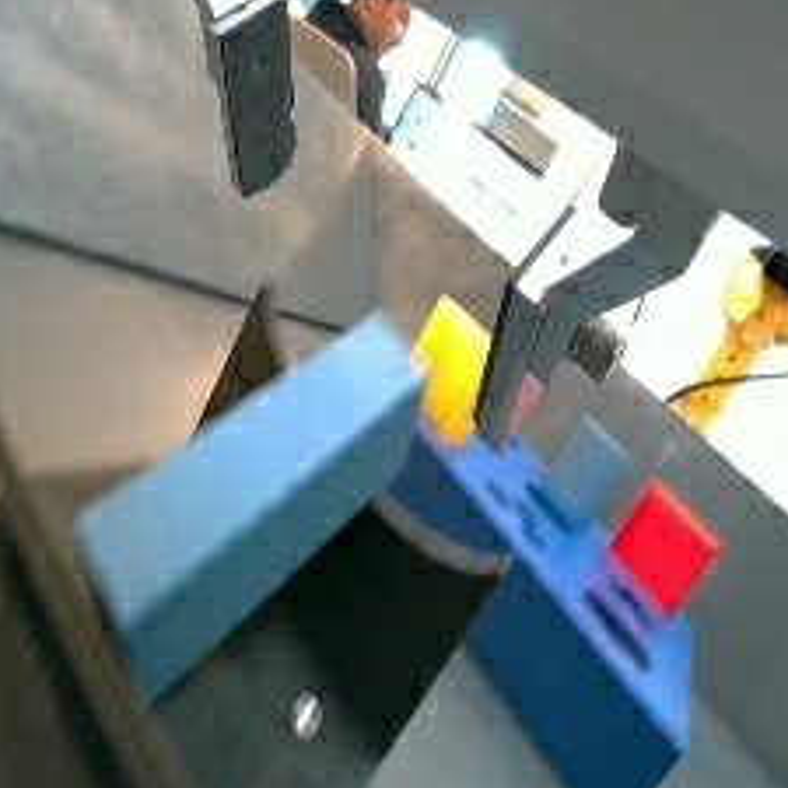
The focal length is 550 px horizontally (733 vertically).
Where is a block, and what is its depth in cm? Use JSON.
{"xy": [183, 551], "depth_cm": 12.3}
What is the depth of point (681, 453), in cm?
52.2
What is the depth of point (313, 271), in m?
0.54
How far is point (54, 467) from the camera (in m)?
0.19
